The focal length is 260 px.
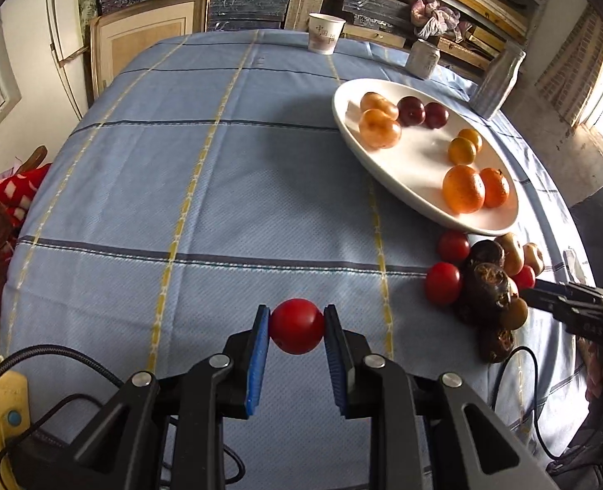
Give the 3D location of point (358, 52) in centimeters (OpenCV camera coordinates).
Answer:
(13.1, -43.7, 45.1)

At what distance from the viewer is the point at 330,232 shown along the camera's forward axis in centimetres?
19.8

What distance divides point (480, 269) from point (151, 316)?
0.782 feet

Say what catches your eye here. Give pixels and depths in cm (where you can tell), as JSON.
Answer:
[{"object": "white oval plate", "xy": [382, 167]}, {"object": "blue checked tablecloth", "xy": [215, 183], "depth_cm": 20.5}, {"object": "small round red tomato", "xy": [297, 325], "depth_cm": 10.8}]

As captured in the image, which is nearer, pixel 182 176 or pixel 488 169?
pixel 182 176

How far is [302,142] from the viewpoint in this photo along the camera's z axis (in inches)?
9.72

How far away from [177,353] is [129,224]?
110mm

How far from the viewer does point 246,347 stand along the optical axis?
83 mm

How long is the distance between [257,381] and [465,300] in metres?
0.166

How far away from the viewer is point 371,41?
99.5 centimetres

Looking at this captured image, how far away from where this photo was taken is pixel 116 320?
0.449ft

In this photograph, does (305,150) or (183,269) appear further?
(305,150)

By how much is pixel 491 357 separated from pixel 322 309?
0.149 meters

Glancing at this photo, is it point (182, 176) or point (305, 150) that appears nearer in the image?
point (182, 176)

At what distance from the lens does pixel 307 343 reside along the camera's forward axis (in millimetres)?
109

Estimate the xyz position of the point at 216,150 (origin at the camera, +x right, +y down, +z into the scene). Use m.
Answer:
(-0.081, -0.091, 0.225)

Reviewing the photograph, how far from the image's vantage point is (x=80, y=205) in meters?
0.169

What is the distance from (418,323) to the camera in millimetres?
172
